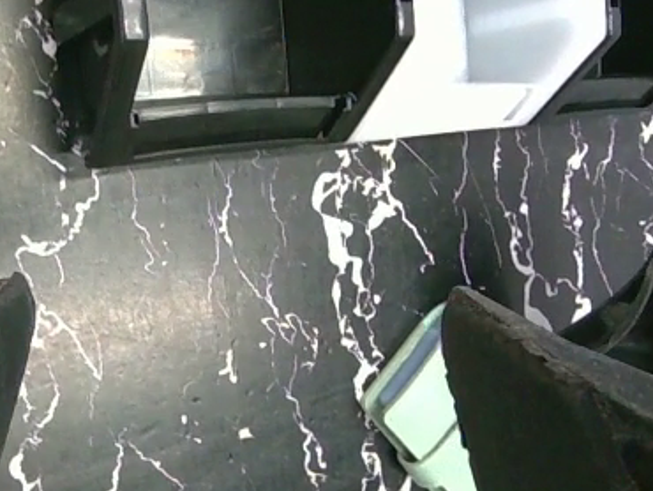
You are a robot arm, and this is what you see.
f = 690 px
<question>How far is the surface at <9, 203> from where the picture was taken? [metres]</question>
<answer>approx. 0.259 metres</answer>
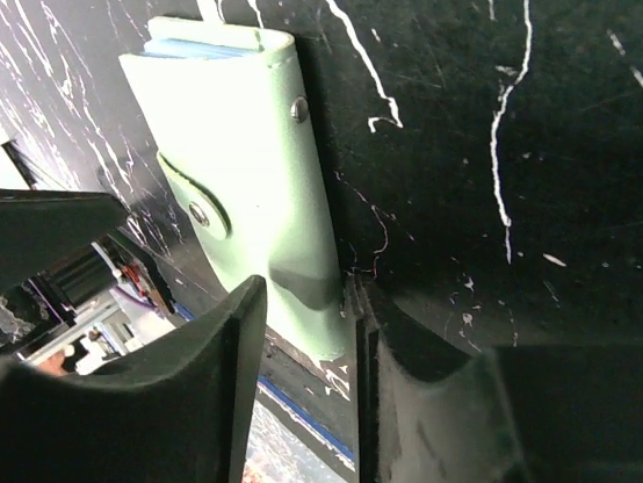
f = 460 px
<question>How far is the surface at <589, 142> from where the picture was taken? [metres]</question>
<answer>approx. 0.074 metres</answer>
